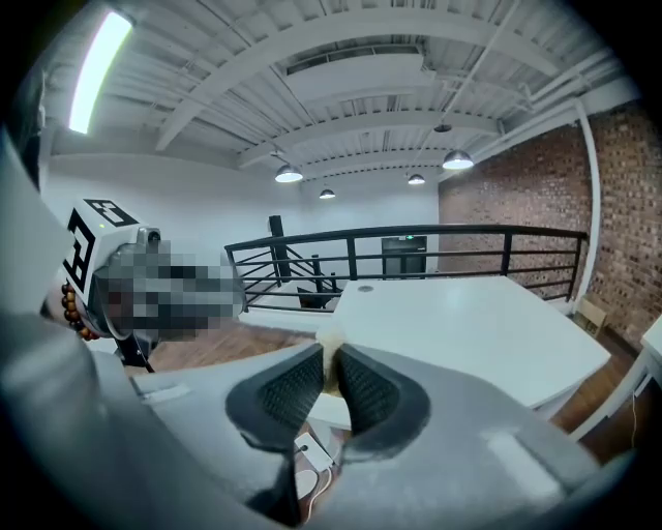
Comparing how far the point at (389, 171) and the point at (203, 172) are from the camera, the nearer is the point at (203, 172).
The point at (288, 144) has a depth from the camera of 256 centimeters.
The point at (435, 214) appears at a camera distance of 538 centimeters.
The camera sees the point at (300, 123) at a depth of 228 centimeters.
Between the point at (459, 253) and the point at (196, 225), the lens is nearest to the point at (459, 253).
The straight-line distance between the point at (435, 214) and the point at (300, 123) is 567 centimeters.
